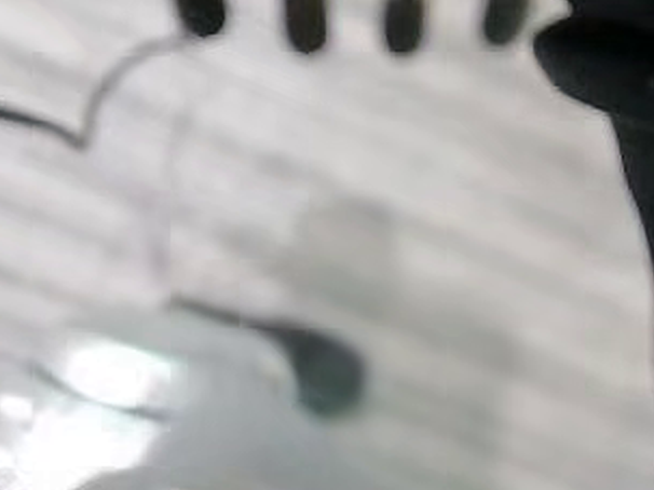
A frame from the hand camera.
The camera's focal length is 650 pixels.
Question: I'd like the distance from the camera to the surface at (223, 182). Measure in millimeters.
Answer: Roughly 558 millimeters.

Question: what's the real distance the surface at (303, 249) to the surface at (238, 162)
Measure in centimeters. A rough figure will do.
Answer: Roughly 9 centimeters.

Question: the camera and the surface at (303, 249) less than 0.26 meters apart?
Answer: No.

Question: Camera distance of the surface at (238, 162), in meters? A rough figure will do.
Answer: Roughly 0.56 meters.

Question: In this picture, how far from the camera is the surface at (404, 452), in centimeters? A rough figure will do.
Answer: Roughly 56 centimeters.

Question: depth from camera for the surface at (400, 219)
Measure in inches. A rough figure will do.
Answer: Roughly 23 inches.

